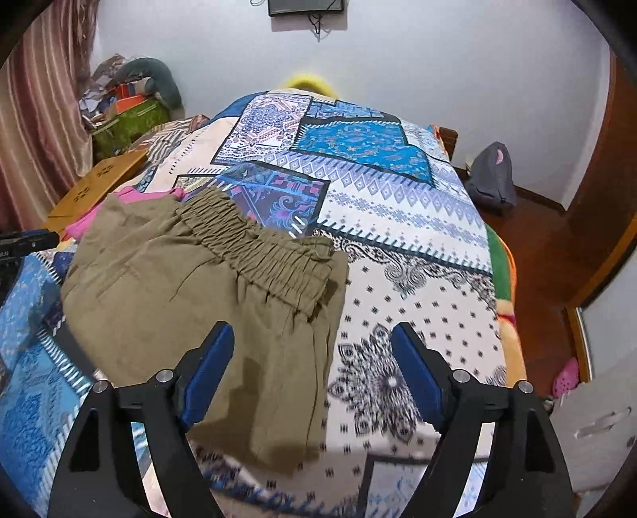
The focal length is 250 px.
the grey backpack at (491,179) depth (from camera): 104 centimetres
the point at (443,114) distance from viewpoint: 109 centimetres
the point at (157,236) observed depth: 18 centimetres
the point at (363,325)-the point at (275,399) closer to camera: the point at (275,399)
